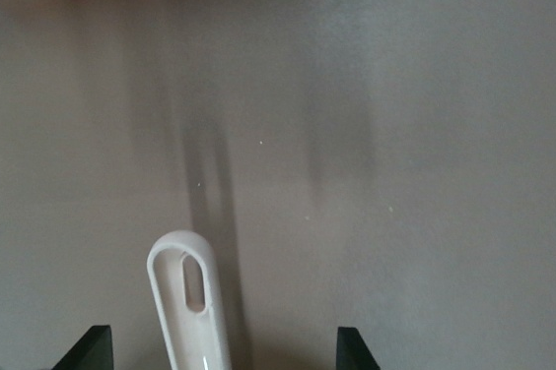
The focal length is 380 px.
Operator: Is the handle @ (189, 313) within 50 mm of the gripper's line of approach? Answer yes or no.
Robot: Yes.
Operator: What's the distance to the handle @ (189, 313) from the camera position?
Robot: Roughly 185 mm.
